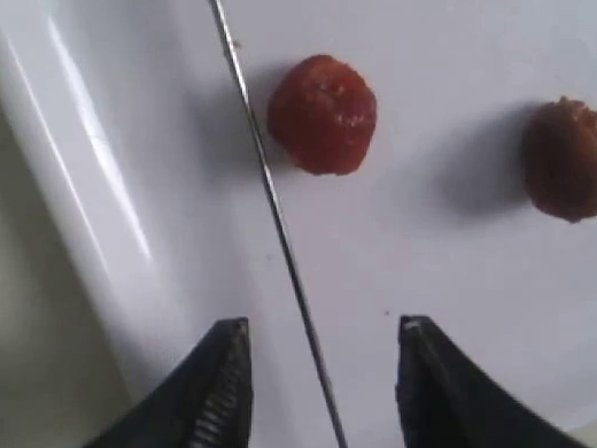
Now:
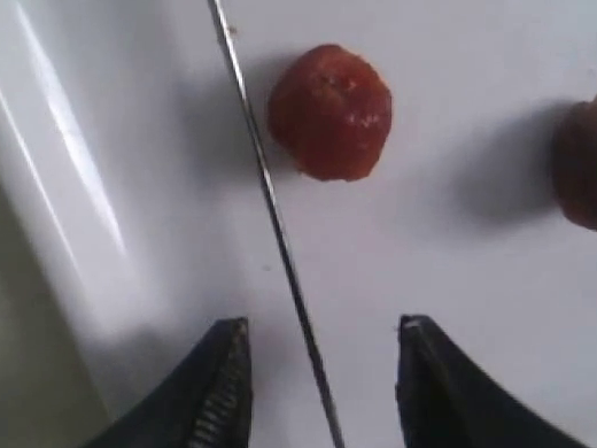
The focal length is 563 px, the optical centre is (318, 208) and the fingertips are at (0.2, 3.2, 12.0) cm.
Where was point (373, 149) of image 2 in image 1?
[360, 146]
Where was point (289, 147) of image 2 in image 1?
[287, 145]
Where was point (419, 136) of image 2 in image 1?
[403, 134]
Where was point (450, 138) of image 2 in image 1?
[431, 136]
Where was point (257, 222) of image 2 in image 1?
[260, 215]
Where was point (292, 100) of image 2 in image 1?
[289, 104]
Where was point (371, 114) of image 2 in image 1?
[357, 115]
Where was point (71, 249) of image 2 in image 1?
[99, 244]
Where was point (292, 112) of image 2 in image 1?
[289, 114]
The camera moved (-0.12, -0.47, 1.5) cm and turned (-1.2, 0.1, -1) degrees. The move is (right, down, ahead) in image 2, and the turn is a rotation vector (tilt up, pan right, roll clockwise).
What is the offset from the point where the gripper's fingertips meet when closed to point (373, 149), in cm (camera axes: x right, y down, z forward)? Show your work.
Same point in image 1: (360, 146)
Lens distortion: small
With the camera's turn undone = (360, 146) rotated by (1.2, -0.1, 1) degrees = (360, 135)
Disparity in y = 135 - 149 = -14 px
Pixels from centre = 135 - 208 = -73 px
Depth = (focal length * move down - pixels from centre * move ahead) / disparity = (563 * (-0.47) - (-73) * 1.5) / (-14) = (-264.61 - (-109.5)) / (-14) = -155.11 / (-14) = 11.1 cm
Right of the camera = (x - centre x) * depth / focal length = (373 - 318) * 11.1 / 563 = 1.1 cm
Down from the camera = (y - centre y) * depth / focal length = (149 - 208) * 11.1 / 563 = -1.2 cm
From the fingertips = (right, down, depth) - fingertips = (1.1, -1.2, 11.1) - (0.2, 3.2, 12.0) = (0.9, -4.4, -0.9) cm
Between the fingers? no
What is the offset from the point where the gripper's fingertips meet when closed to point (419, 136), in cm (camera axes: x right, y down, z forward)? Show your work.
Same point in image 1: (403, 134)
Lens distortion: small
With the camera's turn undone = (403, 134) rotated by (1.2, -0.1, 1) degrees = (404, 123)
Disparity in x = 404 - 419 = -15 px
Pixels from centre = 404 - 318 = 86 px
Depth = (focal length * move right - pixels from centre * move ahead) / disparity = (563 * (-0.12) - 86 * 1.5) / (-15) = (-67.56 - 129) / (-15) = -196.56 / (-15) = 13.1 cm
Right of the camera = (x - centre x) * depth / focal length = (419 - 318) * 13.1 / 563 = 2.4 cm
Down from the camera = (y - centre y) * depth / focal length = (136 - 208) * 13.1 / 563 = -1.7 cm
From the fingertips = (right, down, depth) - fingertips = (2.4, -1.7, 13.1) - (0.2, 3.2, 12.0) = (2.2, -4.9, 1.1) cm
Between the fingers? no
